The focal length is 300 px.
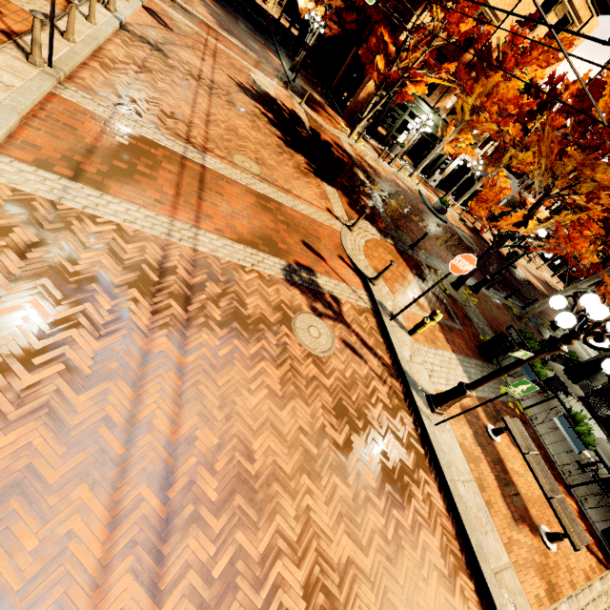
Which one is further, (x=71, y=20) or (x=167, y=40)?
(x=167, y=40)

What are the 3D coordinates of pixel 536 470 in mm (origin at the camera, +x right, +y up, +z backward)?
(4704, -3365, -6207)

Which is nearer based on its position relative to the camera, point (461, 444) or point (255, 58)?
point (461, 444)

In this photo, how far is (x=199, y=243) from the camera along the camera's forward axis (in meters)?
5.72

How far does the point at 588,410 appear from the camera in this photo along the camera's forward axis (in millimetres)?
12469

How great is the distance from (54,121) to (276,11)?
59.1 meters

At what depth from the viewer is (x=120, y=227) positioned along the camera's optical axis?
4.92 metres

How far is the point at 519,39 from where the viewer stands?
1647 cm

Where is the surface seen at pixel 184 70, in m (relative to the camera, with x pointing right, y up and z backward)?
(-4.21, 8.20, -10.65)

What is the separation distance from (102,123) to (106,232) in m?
3.22

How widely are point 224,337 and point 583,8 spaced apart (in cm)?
3034

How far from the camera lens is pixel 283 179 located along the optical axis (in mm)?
9734

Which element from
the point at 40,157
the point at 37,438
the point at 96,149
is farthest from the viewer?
the point at 96,149

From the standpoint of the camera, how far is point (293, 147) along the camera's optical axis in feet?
40.1

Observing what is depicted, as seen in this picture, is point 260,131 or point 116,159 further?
point 260,131

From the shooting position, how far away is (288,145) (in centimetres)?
1202

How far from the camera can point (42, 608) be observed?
7.59 feet

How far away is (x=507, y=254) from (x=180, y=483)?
96.5 feet

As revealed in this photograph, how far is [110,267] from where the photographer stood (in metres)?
4.38

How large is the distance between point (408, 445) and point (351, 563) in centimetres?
235

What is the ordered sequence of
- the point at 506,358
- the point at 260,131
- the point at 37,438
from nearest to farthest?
the point at 37,438 → the point at 506,358 → the point at 260,131

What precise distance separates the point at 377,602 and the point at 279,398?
8.81ft

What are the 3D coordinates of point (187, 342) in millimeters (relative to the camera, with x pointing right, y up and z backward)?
(-1676, -536, -4344)
